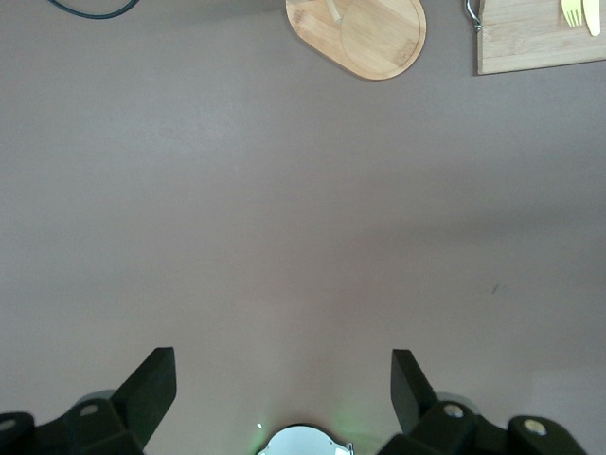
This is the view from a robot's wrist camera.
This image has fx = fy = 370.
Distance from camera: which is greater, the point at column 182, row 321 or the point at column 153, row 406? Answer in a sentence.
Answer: The point at column 182, row 321 is further away.
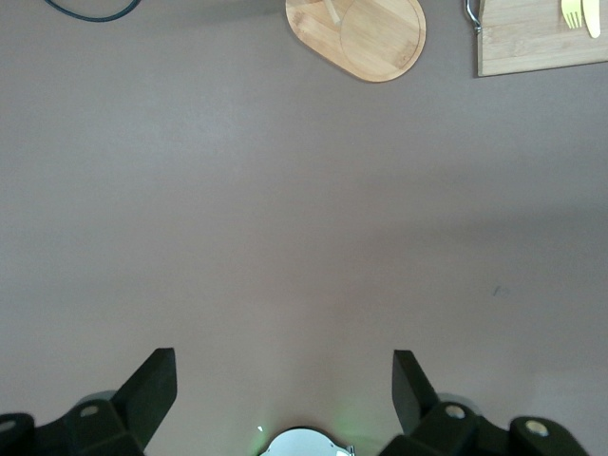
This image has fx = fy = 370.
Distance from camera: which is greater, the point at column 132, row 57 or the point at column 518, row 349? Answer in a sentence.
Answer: The point at column 518, row 349 is further away.
